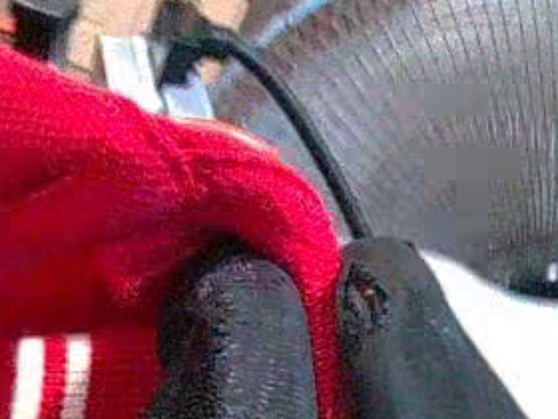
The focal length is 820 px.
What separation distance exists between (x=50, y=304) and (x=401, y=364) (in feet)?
0.146

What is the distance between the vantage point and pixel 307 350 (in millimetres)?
69

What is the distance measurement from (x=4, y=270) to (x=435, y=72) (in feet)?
1.133

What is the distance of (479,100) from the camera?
41.4cm

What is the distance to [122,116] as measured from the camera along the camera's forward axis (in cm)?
8.1

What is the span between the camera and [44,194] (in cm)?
8.2

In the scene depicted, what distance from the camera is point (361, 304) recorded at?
72mm

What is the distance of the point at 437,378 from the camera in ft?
0.213

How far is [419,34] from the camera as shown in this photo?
0.404 m

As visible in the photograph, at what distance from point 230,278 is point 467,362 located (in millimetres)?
22

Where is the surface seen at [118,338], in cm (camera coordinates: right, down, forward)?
(-1.9, 1.5, 9.1)

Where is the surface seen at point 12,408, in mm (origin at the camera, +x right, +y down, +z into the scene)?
(-31, 23, 93)

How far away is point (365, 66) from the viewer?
404 millimetres

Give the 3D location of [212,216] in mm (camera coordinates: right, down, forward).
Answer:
(-7, 1, 80)

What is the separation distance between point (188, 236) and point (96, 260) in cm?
1.1

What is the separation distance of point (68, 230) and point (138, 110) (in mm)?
15

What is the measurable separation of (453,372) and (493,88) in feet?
1.200

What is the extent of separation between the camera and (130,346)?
0.091 metres
